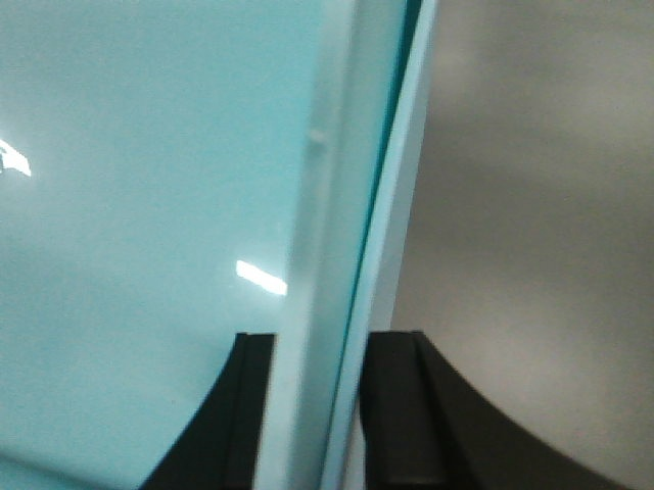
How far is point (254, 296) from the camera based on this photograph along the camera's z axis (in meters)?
0.18

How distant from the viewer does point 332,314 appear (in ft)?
0.29

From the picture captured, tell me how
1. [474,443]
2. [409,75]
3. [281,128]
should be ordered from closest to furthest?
[474,443] < [409,75] < [281,128]

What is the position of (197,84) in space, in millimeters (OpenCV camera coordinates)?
(-45, -51, 178)

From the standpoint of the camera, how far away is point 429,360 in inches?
3.88

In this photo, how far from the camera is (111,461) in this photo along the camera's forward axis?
7.48 inches

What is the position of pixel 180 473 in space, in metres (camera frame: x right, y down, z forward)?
(-0.020, 0.034, 0.071)

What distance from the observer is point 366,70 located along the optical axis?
0.287 ft

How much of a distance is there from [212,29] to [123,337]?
11.5 cm

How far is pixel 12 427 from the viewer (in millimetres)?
192

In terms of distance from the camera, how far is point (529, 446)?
73 mm

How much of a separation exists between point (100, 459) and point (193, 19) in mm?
164

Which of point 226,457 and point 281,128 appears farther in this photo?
point 281,128

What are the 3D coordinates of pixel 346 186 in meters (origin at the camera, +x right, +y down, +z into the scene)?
(0.004, -0.008, 0.093)

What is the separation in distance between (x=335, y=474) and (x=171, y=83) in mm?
139

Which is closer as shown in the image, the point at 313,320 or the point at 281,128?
the point at 313,320

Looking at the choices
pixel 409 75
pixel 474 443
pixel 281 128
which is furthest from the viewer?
pixel 281 128

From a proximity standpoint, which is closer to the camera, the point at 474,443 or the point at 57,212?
the point at 474,443

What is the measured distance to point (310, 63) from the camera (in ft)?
0.57

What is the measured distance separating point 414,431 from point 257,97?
12.9cm

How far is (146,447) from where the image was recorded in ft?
0.63

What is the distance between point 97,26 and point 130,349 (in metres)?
0.12

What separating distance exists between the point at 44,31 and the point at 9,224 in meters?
0.07
